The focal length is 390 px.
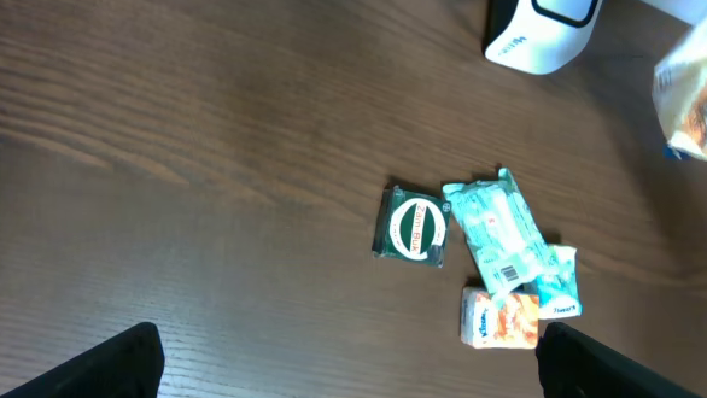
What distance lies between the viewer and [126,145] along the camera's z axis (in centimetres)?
31.1

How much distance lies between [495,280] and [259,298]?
0.221 meters

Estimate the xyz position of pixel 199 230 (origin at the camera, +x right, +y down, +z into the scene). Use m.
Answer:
(-0.129, 0.027, 0.325)

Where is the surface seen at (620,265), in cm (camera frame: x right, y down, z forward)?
(31.9, 8.0, 46.8)

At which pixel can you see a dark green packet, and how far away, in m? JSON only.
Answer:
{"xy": [414, 226], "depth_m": 0.358}

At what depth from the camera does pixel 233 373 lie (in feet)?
1.065

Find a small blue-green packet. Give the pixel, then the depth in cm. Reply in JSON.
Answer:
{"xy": [557, 285], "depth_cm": 39.3}

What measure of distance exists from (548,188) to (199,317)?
1.254ft

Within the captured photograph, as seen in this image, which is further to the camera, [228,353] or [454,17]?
[454,17]

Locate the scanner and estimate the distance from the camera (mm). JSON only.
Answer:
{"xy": [542, 33], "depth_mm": 368}

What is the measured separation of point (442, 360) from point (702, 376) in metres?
0.380

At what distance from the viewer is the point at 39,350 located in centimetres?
28.3

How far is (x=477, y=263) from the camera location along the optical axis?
404 mm

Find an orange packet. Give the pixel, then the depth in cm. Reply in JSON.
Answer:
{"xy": [502, 317], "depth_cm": 37.7}

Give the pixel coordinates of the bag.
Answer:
(695, 92)

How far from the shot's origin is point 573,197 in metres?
0.451

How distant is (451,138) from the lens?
1.329 feet

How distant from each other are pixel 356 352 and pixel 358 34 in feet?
0.991

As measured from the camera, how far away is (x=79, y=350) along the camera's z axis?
0.291 meters

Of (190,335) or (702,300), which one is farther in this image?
(702,300)

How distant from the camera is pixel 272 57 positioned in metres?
0.353

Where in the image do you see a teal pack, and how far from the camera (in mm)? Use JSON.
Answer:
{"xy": [497, 230], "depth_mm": 375}

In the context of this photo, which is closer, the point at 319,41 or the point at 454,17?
the point at 319,41
